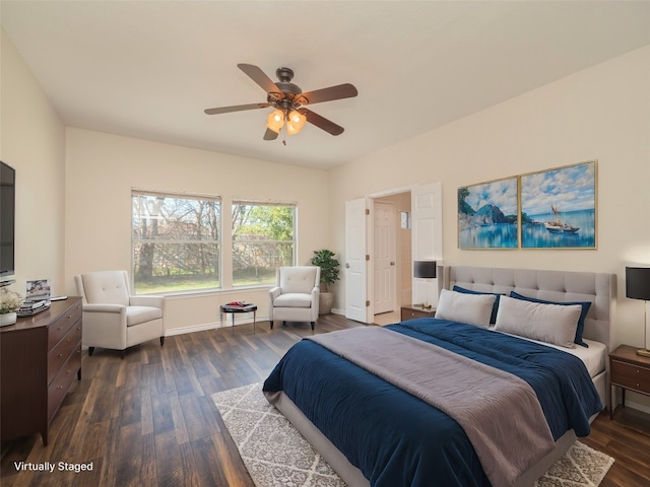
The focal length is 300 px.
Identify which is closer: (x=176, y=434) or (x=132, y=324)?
(x=176, y=434)

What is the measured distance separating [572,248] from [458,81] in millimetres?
1914

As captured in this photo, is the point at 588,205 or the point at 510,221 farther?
the point at 510,221

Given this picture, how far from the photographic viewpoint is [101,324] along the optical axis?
3.54 meters

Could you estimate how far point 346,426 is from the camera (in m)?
1.65

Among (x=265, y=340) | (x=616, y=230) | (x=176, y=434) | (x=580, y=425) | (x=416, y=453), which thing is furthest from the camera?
(x=265, y=340)

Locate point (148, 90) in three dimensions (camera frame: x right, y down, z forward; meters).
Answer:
(-1.80, -1.56, 3.07)

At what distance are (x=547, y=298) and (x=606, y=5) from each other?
2304mm

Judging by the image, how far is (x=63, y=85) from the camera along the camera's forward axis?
3.00 meters

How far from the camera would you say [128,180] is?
14.4 feet

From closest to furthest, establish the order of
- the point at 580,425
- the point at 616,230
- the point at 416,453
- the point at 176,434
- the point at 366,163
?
1. the point at 416,453
2. the point at 580,425
3. the point at 176,434
4. the point at 616,230
5. the point at 366,163

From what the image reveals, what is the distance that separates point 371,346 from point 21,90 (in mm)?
3616

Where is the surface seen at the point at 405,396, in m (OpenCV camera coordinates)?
(0.43, 0.81, 1.60)

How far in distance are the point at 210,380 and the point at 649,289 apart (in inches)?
148

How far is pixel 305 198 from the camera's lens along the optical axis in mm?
6031

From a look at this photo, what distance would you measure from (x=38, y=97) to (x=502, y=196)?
4885 millimetres

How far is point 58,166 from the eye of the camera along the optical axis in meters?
3.69

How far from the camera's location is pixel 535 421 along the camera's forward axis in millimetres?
1621

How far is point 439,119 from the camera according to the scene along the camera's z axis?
12.5 feet

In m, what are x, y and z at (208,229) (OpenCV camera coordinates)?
(-1.97, -0.23, 5.09)

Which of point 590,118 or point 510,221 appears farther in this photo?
point 510,221

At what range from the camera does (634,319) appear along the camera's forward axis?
2518 millimetres

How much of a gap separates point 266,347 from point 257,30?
3476 millimetres
